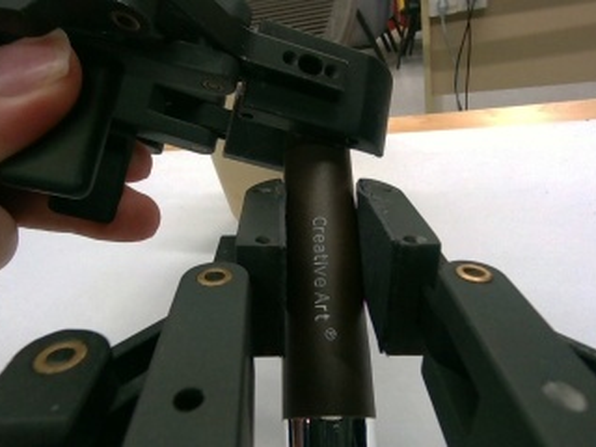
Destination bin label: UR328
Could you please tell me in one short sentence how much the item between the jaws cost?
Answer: I'm sorry, but I can't tell its price from the photo.
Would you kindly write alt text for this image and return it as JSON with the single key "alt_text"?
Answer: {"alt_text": "Black gripper jaws on either side of a dark cylinder with printed lettering, while a hand holds another black gripper part at its top."}
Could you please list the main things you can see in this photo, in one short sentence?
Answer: I can see a dark cylindrical object with a shiny end, black gripper parts, a person's fingers, a white surface and some hanging cables in the background.
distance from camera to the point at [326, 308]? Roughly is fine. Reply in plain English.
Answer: About 3 inches.
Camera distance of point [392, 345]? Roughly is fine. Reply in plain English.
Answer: That's 3 inches.
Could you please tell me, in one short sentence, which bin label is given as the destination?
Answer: The destination bin label is UR328.
